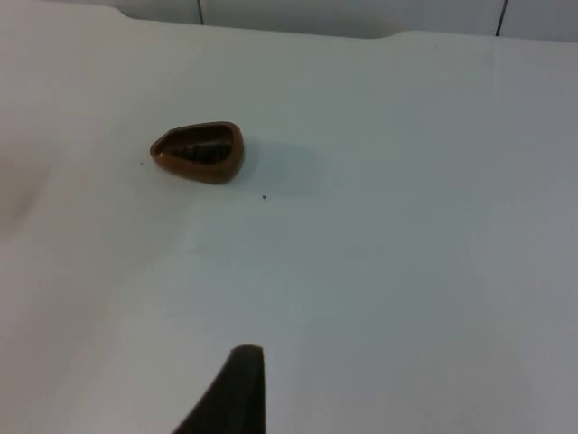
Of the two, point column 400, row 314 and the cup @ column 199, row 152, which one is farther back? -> cup @ column 199, row 152
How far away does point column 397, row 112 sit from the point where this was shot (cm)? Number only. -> 61.4
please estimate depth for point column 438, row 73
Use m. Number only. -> 0.659
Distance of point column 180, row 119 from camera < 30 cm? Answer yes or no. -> No
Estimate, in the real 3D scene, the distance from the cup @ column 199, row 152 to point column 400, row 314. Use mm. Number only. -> 271
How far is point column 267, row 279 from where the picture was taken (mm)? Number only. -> 470
